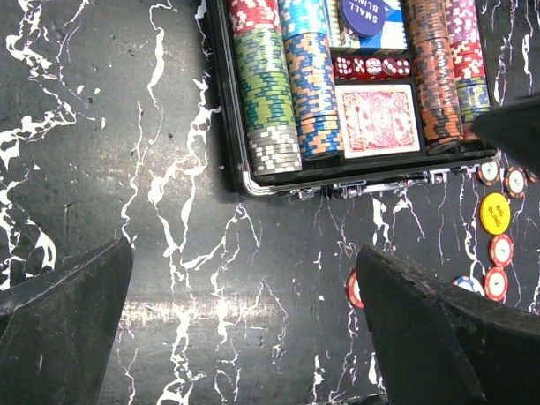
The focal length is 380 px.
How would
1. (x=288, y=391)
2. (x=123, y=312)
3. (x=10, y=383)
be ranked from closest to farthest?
(x=10, y=383) < (x=123, y=312) < (x=288, y=391)

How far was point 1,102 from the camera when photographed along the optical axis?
24.8cm

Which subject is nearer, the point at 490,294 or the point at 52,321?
the point at 52,321

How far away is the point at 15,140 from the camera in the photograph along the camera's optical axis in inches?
9.88

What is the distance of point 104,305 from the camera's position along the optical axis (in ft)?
0.394

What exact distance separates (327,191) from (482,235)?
22.1 centimetres

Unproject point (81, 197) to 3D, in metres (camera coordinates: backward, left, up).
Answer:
(-0.268, 0.137, 0.004)

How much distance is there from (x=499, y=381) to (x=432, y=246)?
14.91 inches

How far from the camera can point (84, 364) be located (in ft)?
0.343

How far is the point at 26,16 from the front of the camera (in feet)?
0.842

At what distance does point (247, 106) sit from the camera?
0.290 m

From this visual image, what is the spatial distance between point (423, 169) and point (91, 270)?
323 mm

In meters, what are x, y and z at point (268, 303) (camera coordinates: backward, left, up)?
(-0.331, 0.002, -0.088)

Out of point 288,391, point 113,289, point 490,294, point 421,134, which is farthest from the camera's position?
point 490,294

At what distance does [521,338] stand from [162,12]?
320 millimetres

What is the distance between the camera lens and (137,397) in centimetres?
28.0

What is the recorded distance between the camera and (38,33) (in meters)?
0.260

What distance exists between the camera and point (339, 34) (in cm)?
34.1

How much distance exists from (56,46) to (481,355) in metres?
0.307

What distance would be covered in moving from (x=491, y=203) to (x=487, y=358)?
450 mm

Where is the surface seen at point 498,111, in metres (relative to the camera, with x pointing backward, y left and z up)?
(-0.244, -0.142, 0.057)

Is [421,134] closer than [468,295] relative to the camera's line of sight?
No

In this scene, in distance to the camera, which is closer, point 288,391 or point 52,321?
point 52,321
